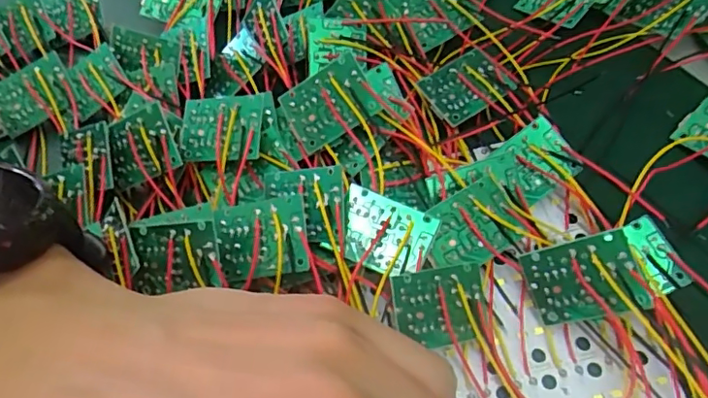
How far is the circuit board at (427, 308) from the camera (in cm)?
18.0
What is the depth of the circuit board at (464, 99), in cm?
23.2
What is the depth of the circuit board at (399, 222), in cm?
18.7
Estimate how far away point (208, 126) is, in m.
0.21
